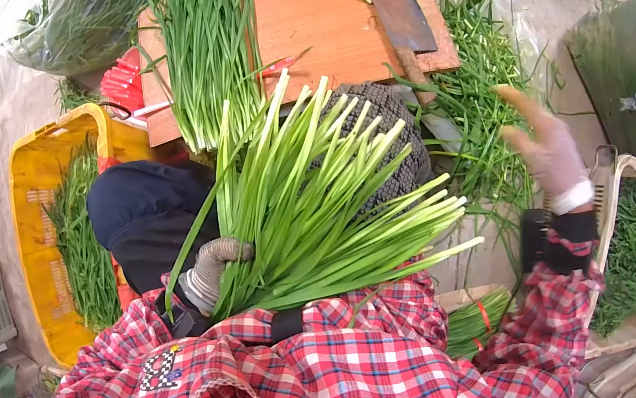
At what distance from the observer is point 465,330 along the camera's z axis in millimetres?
723

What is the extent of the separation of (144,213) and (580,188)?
55.8 centimetres

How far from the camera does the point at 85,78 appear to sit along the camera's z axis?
869mm

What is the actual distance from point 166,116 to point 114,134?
0.495 feet

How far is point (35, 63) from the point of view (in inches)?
23.85

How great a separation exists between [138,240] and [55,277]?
645 mm

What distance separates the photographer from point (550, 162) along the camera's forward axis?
0.772 ft

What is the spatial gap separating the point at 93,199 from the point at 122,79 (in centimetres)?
48.6

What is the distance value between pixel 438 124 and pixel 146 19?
66.8 centimetres

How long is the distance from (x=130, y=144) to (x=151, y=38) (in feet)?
0.81

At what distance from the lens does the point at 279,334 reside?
0.28 meters

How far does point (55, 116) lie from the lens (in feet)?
3.04

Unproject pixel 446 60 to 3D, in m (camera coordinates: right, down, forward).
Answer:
(0.233, -0.247, 0.475)

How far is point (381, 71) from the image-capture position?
48.5 centimetres

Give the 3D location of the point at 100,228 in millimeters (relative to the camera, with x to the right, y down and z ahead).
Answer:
(-347, 49, 398)

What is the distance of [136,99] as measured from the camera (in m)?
0.71

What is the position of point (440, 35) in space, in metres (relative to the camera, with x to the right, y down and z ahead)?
(0.226, -0.295, 0.468)

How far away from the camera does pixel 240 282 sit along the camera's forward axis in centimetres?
31.2
